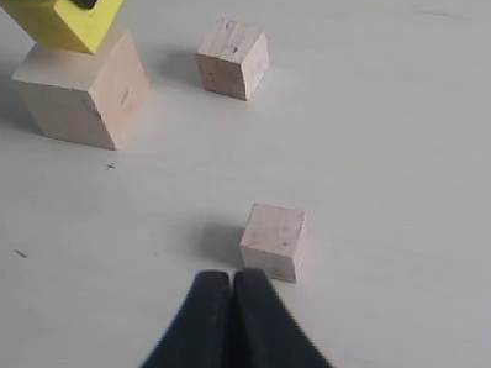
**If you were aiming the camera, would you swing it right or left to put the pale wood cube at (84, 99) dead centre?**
left

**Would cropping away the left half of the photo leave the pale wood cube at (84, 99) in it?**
no

